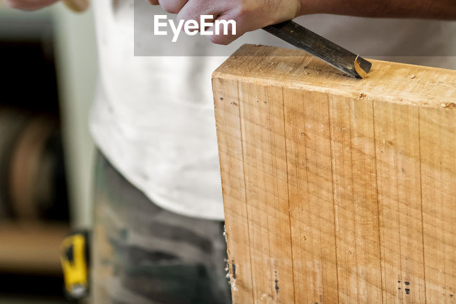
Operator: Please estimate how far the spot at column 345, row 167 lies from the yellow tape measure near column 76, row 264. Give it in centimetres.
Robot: About 47.9 cm
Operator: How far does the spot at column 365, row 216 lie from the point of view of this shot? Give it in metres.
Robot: About 0.614 m
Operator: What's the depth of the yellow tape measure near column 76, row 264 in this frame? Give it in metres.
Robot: About 1.007 m
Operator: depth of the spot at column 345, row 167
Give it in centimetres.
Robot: About 61.2 cm
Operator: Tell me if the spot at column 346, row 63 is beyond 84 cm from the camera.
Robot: No
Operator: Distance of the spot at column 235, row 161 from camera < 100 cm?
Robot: Yes
